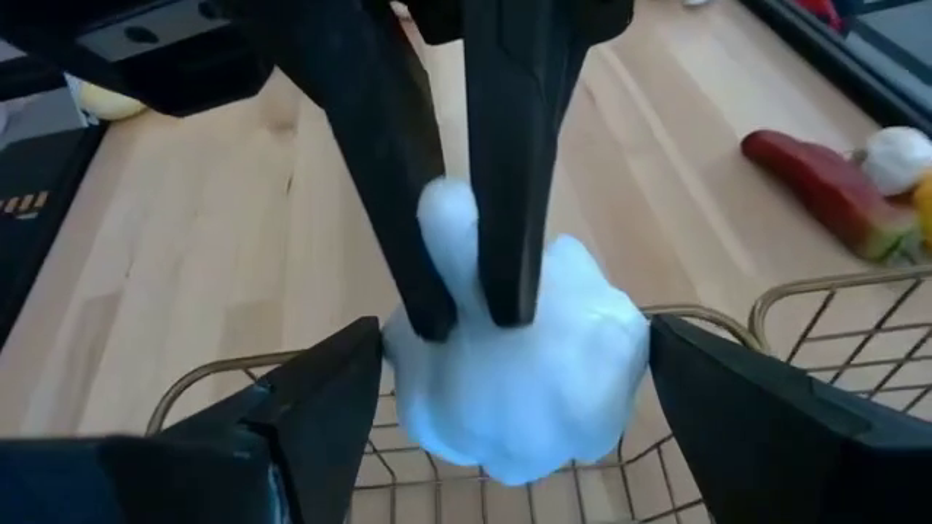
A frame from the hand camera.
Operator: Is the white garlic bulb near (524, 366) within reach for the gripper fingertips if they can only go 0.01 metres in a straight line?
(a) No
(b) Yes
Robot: a
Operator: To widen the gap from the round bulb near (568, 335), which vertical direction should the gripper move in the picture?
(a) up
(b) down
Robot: b
